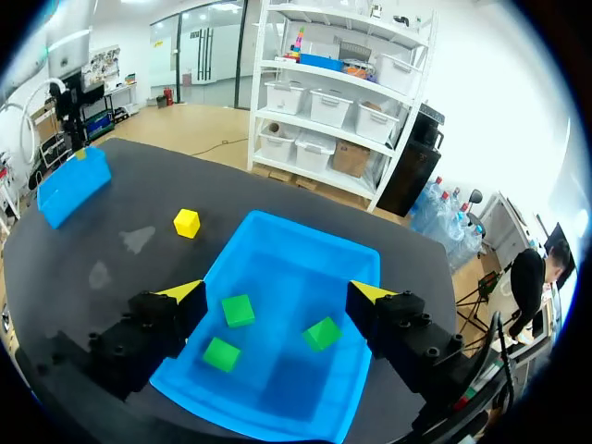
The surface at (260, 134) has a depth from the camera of 1.42 m.
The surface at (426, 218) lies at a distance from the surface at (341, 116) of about 0.97 m.
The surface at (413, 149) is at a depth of 1.12 m.
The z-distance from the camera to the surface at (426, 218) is 1.19 m.
